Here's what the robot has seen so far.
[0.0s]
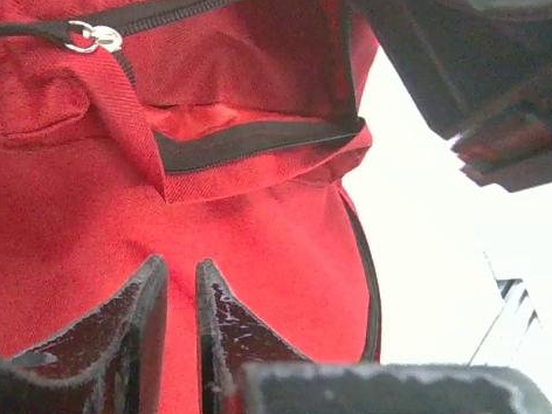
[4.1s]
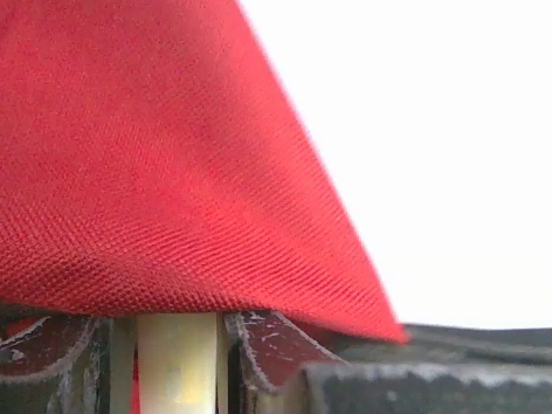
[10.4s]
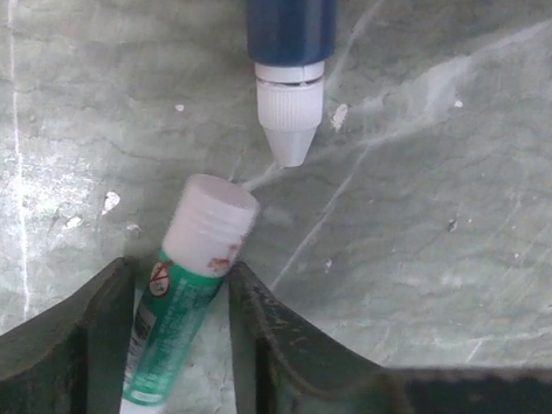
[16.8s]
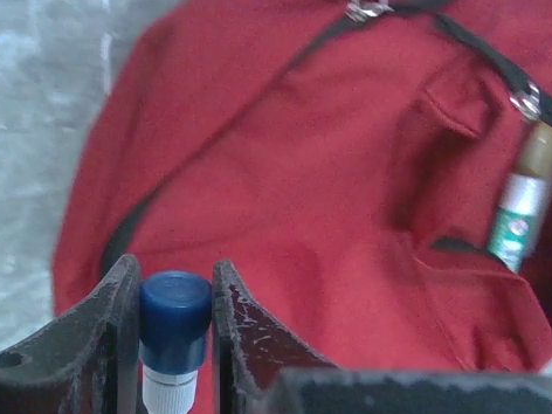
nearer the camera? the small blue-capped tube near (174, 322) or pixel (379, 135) The small blue-capped tube near (174, 322)
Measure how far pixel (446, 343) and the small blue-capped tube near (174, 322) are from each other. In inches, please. ~9.8 inches
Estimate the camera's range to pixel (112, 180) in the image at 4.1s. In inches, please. ~5.2 inches
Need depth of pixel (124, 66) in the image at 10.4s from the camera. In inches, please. ~4.9 inches
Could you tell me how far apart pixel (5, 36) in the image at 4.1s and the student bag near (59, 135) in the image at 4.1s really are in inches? ~1.8 inches
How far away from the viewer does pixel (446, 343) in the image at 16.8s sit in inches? ~12.9 inches
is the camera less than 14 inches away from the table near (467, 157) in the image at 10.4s Yes
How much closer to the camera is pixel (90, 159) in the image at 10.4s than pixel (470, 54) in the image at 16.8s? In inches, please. 3.4 inches
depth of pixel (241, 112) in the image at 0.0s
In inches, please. ~9.5 inches
